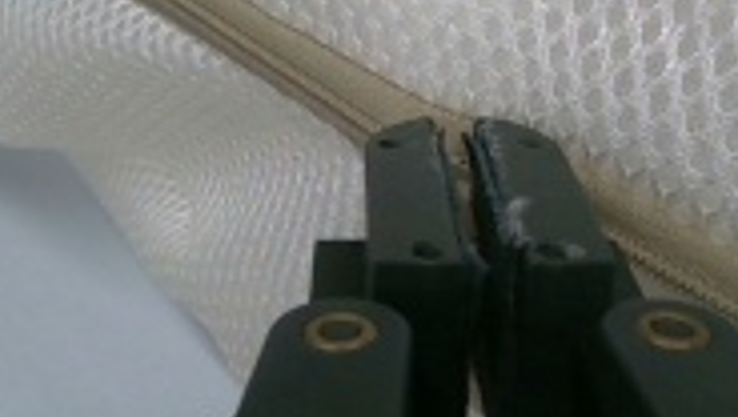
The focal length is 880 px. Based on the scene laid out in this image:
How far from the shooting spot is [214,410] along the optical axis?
0.695 feet

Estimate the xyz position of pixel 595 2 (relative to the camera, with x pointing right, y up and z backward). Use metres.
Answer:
(0.026, 0.024, -0.098)

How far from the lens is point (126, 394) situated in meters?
0.223

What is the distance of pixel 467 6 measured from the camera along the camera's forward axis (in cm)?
11.1

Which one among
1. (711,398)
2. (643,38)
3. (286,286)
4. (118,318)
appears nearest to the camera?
(711,398)

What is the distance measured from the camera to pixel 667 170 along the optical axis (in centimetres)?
9.8

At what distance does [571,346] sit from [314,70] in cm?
6.9

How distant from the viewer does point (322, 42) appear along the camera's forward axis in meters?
0.132

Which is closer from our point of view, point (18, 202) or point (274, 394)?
point (274, 394)

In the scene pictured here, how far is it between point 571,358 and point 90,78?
13.2 cm

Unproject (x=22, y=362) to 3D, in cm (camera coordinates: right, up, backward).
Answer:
(-9.2, -4.1, -23.8)

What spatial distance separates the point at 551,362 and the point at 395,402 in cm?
2.1

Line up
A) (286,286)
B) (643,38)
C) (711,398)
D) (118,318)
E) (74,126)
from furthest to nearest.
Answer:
(118,318) → (74,126) → (286,286) → (643,38) → (711,398)

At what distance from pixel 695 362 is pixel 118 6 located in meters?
0.135

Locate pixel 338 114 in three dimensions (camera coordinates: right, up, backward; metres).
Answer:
(-0.004, 0.014, -0.130)

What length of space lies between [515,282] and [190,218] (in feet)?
0.390

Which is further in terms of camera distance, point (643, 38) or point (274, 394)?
point (643, 38)

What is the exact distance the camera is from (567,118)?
106 mm

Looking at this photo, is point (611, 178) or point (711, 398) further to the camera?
point (611, 178)

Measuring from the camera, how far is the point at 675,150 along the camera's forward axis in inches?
3.80

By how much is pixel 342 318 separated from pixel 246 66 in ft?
0.291

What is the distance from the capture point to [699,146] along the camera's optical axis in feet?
0.312

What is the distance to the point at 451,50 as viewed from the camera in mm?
115
